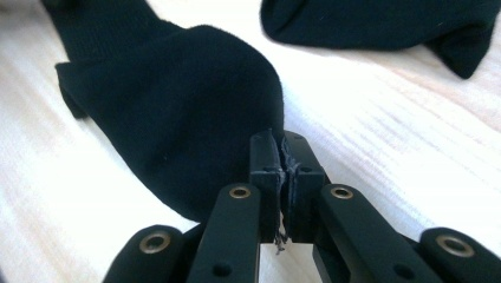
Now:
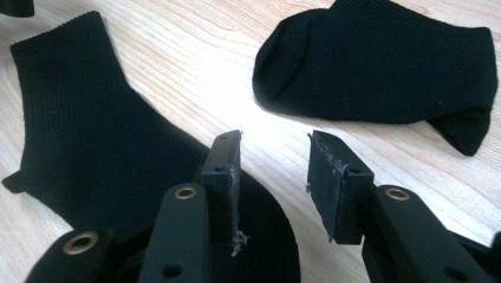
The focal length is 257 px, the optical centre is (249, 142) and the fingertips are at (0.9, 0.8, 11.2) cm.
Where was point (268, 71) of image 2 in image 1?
[275, 3]
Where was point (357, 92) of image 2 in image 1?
[360, 21]
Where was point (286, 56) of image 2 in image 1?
out of view
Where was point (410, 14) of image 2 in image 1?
out of view
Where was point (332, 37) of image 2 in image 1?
out of view
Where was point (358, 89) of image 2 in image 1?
[361, 18]
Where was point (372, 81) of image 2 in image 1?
[376, 10]
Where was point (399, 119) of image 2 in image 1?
[399, 44]
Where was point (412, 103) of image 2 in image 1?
[412, 27]
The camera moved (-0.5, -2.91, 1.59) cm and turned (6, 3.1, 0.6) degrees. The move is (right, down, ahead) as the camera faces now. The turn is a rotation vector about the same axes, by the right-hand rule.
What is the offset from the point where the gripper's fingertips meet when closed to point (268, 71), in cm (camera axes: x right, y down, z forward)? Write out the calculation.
In image 1: (275, 3)
Lens distortion: small
Corrected for the turn = (275, 3) rotated by (-6, -3.1, -0.6) degrees = (259, 36)
Parallax in y = 36 − 71 = -35 px
Pixels from centre = 36 − 142 = -106 px
Depth = (focal length × move down − pixels from centre × move ahead) ÷ parallax = (257 × (-2.91) − (-106) × 1.59) ÷ (-35) = (-747.87 − (-168.54)) ÷ (-35) = -579.33 ÷ (-35) = 16.6 cm
Right of the camera = (x − centre x) × depth ÷ focal length = (268 − 249) × 16.6 ÷ 257 = 1.2 cm
Down from the camera = (y − centre y) × depth ÷ focal length = (71 − 142) × 16.6 ÷ 257 = -4.6 cm
Offset = (right, down, depth) − fingertips = (1.2, -4.6, 16.6) − (0.9, 0.8, 11.2) = (0.3, -5.4, 5.4) cm
Between the fingers? no
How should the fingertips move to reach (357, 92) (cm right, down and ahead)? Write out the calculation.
In image 1: (360, 21)
Lens distortion: small
Corrected for the turn = (360, 21) rotated by (-6, -3.1, -0.6) degrees = (339, 54)
Parallax in y = 54 − 92 = -38 px
Pixels from centre = 54 − 142 = -88 px
Depth = (focal length × move down − pixels from centre × move ahead) ÷ parallax = (257 × (-2.91) − (-88) × 1.59) ÷ (-38) = (-747.87 − (-139.92)) ÷ (-38) = -607.95 ÷ (-38) = 16.0 cm
Right of the camera = (x − centre x) × depth ÷ focal length = (357 − 249) × 16.0 ÷ 257 = 6.7 cm
Down from the camera = (y − centre y) × depth ÷ focal length = (92 − 142) × 16.0 ÷ 257 = -3.1 cm
Offset = (right, down, depth) − fingertips = (6.7, -3.1, 16.0) − (0.9, 0.8, 11.2) = (5.8, -3.9, 4.8) cm
Between the fingers? no
